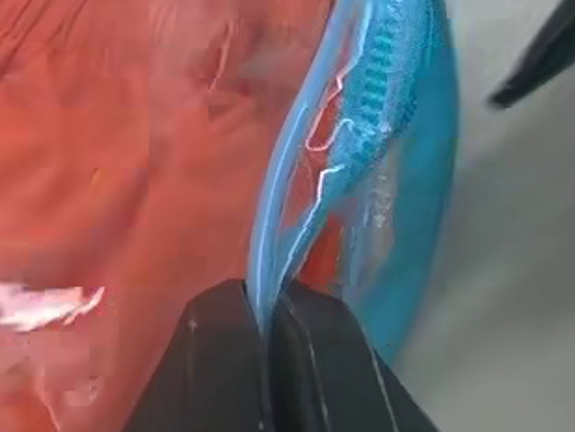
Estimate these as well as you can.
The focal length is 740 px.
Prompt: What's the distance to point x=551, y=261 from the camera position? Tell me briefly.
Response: Seen from the camera, point x=551, y=261 lies at a depth of 18.3 centimetres.

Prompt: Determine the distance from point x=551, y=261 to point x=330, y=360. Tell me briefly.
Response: Point x=551, y=261 and point x=330, y=360 sit about 12.6 centimetres from each other.

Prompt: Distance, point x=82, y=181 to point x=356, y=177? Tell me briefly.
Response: distance from point x=82, y=181 to point x=356, y=177 is roughly 6.5 centimetres

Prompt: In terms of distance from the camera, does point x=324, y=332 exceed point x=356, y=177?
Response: No

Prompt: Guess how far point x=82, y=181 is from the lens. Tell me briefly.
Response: Point x=82, y=181 lies at roughly 14.6 centimetres from the camera.

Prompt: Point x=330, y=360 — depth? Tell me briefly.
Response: The distance from the camera to point x=330, y=360 is 7.2 centimetres.

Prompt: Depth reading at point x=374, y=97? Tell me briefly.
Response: Point x=374, y=97 is at a depth of 10.9 centimetres.

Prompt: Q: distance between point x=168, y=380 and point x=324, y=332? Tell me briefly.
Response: The estimated distance from point x=324, y=332 to point x=168, y=380 is 1.7 centimetres.

